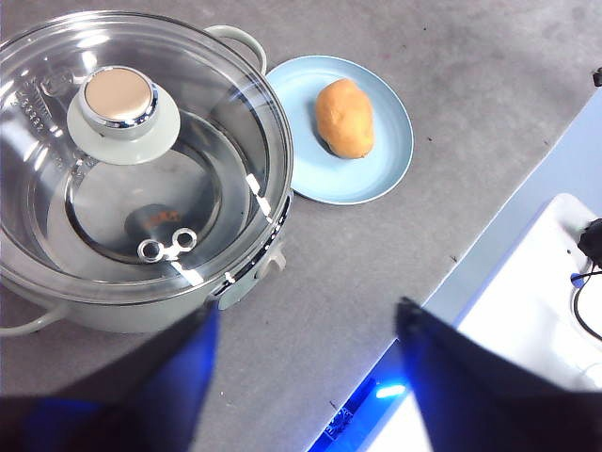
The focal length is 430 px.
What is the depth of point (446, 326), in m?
0.090
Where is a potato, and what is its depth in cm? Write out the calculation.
Pixel: (344, 117)
Edges: (341, 78), (346, 157)
Span in the image = √((346 − 341)² + (157 − 78)²) = 79 px
True span ≈ 9.1 cm
Depth = focal length × true span / span in the image = 430 × 9.1 / 79 = 49.5 cm
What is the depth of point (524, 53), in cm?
65.6
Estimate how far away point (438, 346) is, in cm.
8.2
